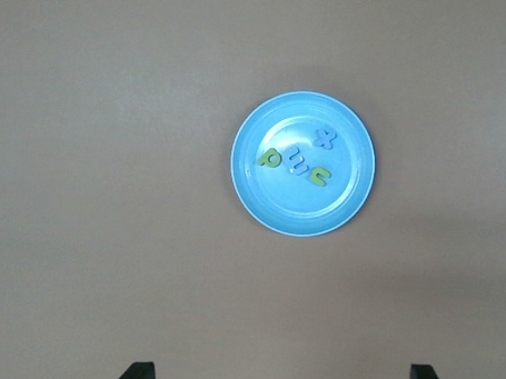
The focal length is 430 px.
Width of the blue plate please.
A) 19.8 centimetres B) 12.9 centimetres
A)
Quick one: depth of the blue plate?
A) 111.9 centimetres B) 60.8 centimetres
B)
